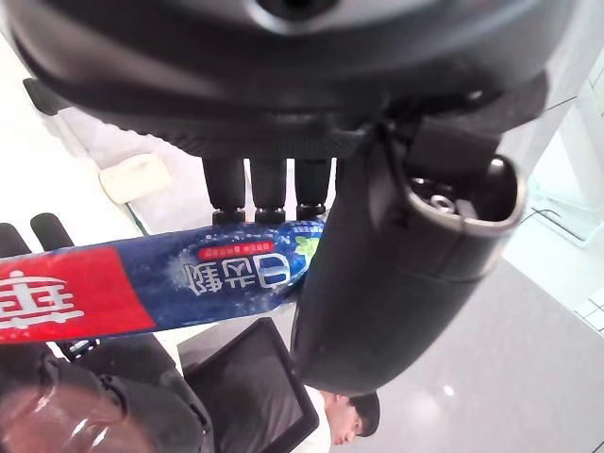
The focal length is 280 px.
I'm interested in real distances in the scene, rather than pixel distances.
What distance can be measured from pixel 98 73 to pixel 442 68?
5.3 centimetres

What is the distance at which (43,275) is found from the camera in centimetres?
9.8

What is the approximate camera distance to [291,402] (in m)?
0.781

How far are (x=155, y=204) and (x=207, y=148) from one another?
70.6 centimetres

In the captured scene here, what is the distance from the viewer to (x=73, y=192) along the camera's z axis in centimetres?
49.7

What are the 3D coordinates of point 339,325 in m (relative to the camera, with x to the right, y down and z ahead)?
(0.009, 0.021, 0.067)

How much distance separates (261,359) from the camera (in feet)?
2.950

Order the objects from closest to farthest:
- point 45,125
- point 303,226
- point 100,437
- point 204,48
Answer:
point 204,48 → point 303,226 → point 100,437 → point 45,125

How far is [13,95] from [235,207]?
0.539 m

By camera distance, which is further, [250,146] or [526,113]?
[250,146]

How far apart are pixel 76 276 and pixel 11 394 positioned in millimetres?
84

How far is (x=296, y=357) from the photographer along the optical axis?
0.085 meters

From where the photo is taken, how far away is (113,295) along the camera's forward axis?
0.326 ft

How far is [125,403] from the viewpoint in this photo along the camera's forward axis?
0.164 metres

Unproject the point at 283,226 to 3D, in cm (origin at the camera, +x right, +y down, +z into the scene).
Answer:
(-0.8, -0.4, 11.3)

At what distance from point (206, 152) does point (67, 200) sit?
1.759ft

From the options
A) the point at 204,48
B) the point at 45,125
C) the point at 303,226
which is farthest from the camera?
the point at 45,125

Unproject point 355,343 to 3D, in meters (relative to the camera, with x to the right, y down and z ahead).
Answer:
(0.012, 0.026, 0.067)

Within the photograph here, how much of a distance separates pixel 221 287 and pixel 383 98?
0.262 feet

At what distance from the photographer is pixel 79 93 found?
4.9 centimetres

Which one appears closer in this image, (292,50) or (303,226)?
(292,50)

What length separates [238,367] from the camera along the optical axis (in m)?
0.918
